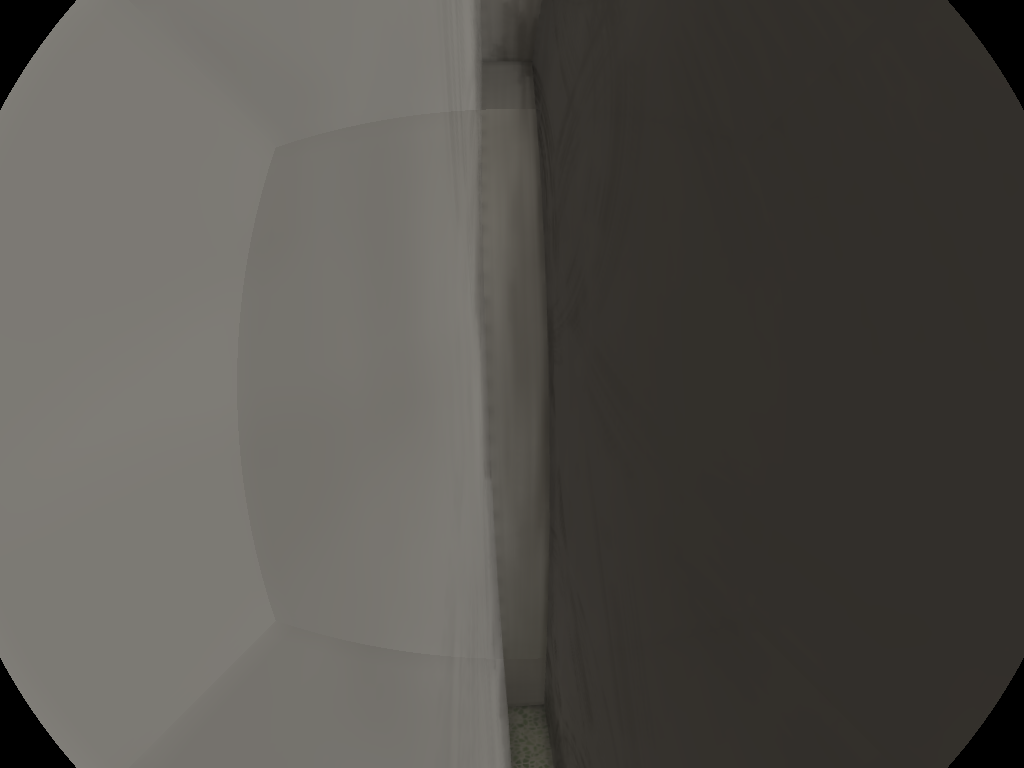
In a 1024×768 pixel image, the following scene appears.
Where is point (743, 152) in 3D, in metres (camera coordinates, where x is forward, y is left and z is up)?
(0.133, -0.128, 0.128)

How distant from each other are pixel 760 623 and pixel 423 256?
24.0 cm

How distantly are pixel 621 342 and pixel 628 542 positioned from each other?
0.222 meters

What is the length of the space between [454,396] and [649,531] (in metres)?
0.239

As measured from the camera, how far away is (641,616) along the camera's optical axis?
29.0 centimetres

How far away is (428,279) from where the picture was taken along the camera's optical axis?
0.109 m

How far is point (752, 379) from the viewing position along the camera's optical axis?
0.160 m

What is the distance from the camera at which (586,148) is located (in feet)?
1.362

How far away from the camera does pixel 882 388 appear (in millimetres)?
76

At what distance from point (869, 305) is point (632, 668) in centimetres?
41.1

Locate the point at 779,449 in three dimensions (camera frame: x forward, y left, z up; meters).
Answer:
(0.137, -0.134, -0.033)

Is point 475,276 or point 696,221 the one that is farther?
point 475,276

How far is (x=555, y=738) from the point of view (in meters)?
0.747

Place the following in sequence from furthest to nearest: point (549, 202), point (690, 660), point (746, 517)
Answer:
point (549, 202)
point (690, 660)
point (746, 517)

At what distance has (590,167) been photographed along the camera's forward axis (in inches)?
16.19

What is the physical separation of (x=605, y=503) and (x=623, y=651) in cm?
20.1

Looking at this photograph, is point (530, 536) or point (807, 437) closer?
point (807, 437)

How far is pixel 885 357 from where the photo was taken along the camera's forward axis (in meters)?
0.074

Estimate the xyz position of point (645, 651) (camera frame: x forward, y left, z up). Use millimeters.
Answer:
(266, -136, -273)

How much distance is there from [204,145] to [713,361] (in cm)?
23.9

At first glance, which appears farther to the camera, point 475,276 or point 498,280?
point 498,280

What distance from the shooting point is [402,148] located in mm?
68

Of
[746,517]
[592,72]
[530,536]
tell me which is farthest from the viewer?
[530,536]
